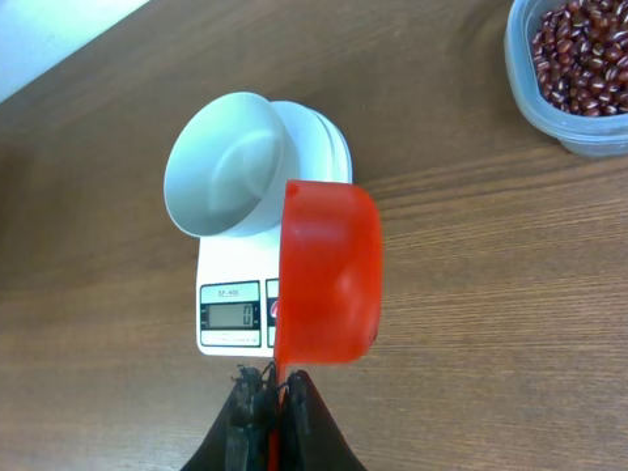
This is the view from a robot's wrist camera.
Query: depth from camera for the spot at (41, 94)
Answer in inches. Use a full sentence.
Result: The spot at (41, 94) is at a depth of 28.5in.
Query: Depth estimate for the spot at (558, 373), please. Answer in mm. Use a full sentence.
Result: The range from the camera to the spot at (558, 373) is 262mm.
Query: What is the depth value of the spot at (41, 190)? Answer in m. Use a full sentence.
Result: Seen from the camera, the spot at (41, 190) lies at a depth of 0.636m.
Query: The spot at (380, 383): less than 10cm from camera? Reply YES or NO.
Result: NO
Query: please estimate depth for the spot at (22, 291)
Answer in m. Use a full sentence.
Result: The distance between the lens and the spot at (22, 291) is 0.586m.
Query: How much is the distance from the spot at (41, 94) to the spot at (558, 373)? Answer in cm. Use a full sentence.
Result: Between the spot at (41, 94) and the spot at (558, 373), the distance is 85.5cm.
